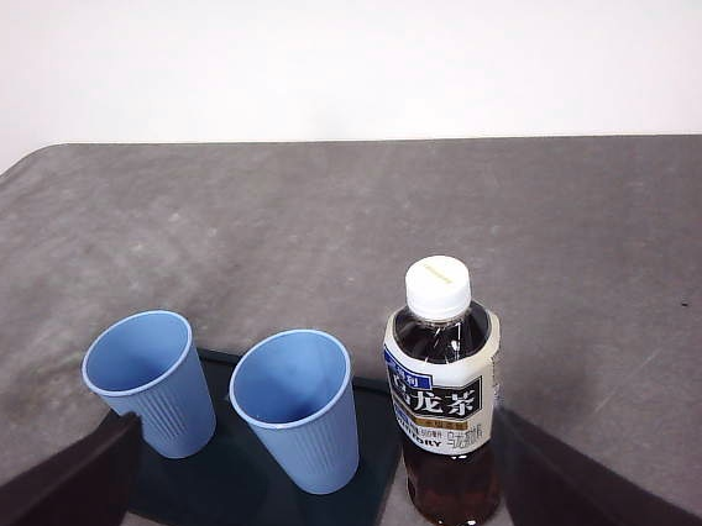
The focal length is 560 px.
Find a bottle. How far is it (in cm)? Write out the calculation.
Position in the image: (443, 336)
Edge pixels: (391, 392), (497, 392)
Apparent span = 497 − 391 = 106 px
True span ≈ 5.5 cm
Depth = focal length × true span ÷ apparent span = 560 × 5.5 ÷ 106 = 29.1 cm
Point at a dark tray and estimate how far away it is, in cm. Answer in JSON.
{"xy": [228, 494], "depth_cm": 42.9}
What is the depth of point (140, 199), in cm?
78.9
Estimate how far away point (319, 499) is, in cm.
41.0
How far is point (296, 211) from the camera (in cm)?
69.4
